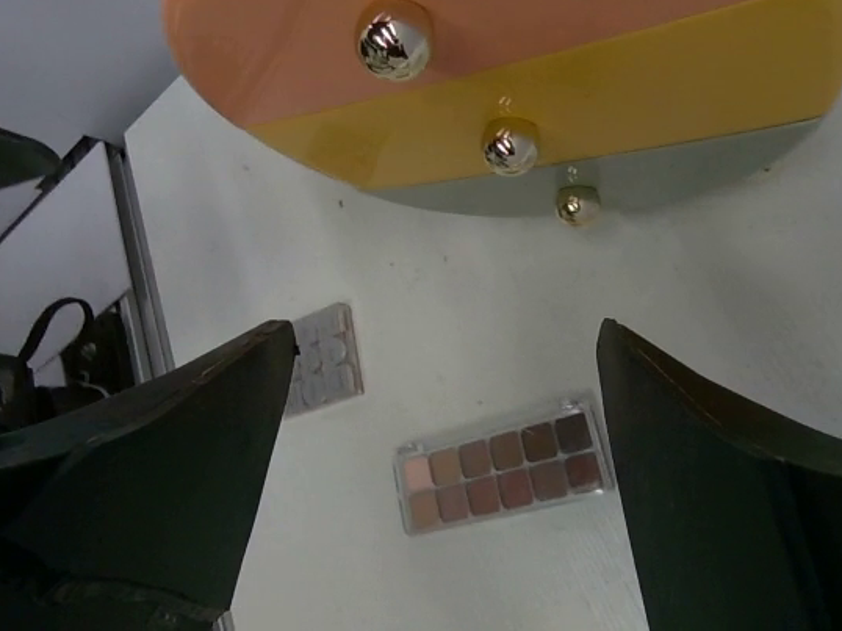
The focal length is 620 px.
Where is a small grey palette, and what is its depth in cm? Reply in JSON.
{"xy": [326, 379], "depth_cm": 41.9}
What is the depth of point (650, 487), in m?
0.106
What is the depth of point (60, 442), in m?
0.074
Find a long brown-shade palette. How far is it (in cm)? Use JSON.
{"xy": [539, 459], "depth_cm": 33.9}
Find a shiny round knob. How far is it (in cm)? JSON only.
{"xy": [396, 28], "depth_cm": 16.5}
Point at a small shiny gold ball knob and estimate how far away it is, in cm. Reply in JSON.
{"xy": [576, 204], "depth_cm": 29.3}
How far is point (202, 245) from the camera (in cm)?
52.7
